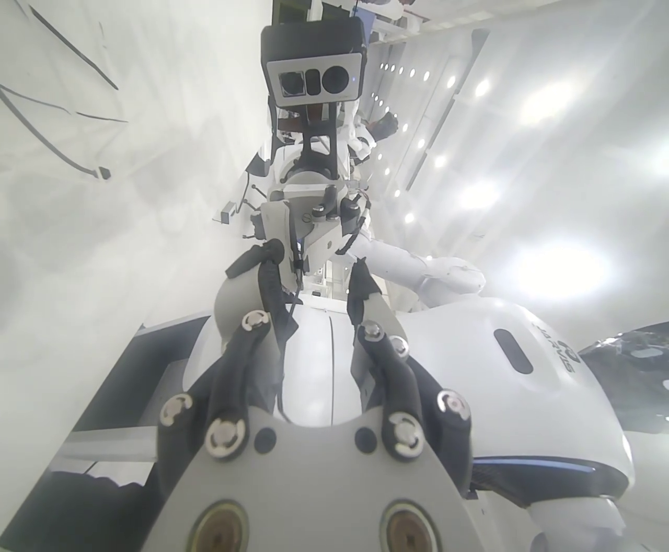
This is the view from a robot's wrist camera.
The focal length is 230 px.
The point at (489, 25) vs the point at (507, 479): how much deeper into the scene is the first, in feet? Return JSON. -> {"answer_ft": 12.9}
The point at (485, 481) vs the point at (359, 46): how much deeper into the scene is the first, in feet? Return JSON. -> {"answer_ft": 0.6}
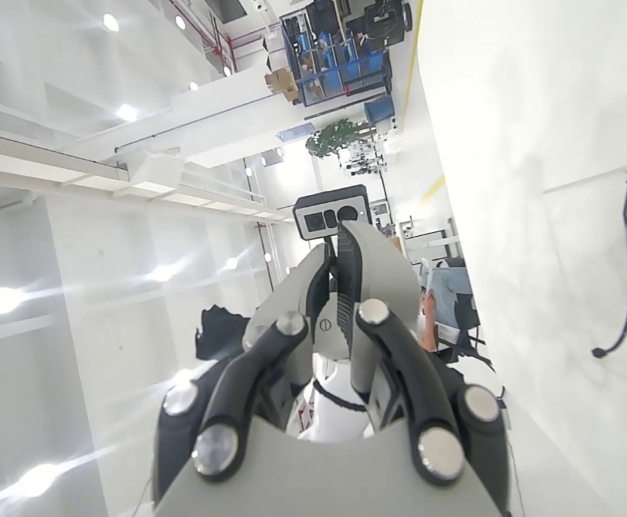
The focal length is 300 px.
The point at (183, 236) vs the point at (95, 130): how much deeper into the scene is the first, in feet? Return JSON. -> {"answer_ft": 3.7}
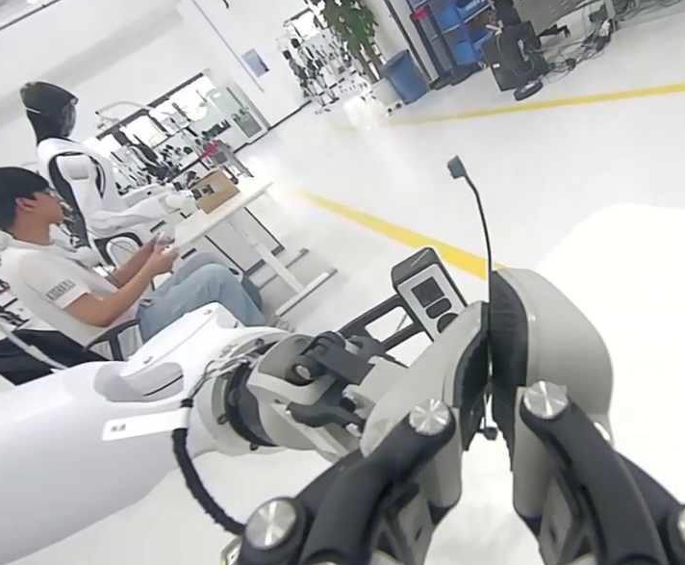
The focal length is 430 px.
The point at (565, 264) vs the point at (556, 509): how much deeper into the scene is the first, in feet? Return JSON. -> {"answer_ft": 1.3}
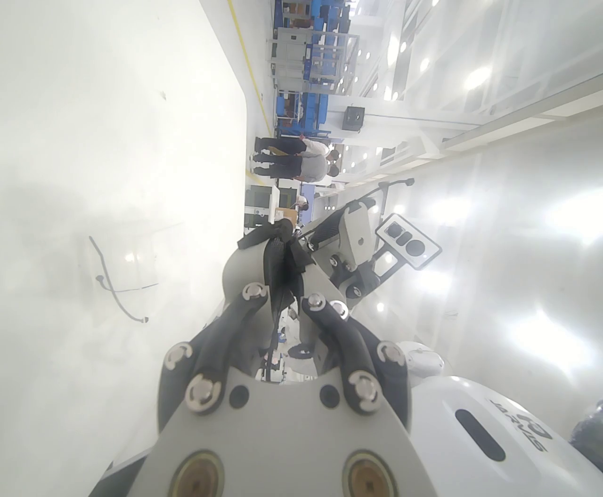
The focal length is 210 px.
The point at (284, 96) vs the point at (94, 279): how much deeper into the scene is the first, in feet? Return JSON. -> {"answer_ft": 14.1}
